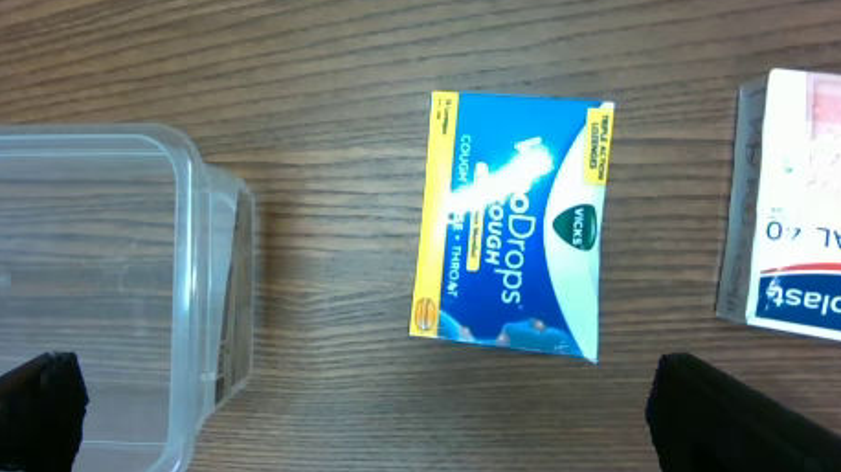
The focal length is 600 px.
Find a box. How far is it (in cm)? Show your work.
Position in the image: (516, 169)
Opposite edges: (503, 345), (520, 98)
Size in the image = sqrt((520 - 503)^2 + (345 - 98)^2) = 248 px
Actual size ≈ 11.0 cm
Distance from the camera = focal length * actual size / size in the image = 600 * 11.0 / 248 = 26.6 cm
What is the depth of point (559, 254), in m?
0.257
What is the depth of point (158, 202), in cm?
32.5
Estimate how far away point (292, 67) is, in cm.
32.1
